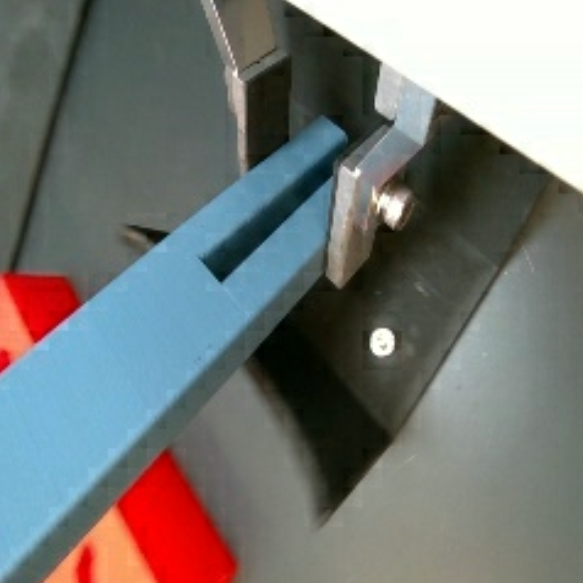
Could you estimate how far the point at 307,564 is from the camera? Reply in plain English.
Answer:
I'd say 20 centimeters.
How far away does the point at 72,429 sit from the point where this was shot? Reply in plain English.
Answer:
Roughly 10 centimeters.
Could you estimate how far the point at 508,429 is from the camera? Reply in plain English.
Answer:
Looks like 16 centimeters.
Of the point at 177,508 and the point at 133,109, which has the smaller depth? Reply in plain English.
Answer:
I'd say the point at 177,508.
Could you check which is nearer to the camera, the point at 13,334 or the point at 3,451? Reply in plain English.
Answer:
The point at 3,451, I think.
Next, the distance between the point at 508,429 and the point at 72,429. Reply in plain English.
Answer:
It's about 16 centimeters.
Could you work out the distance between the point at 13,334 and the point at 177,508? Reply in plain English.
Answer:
Estimated: 15 centimeters.
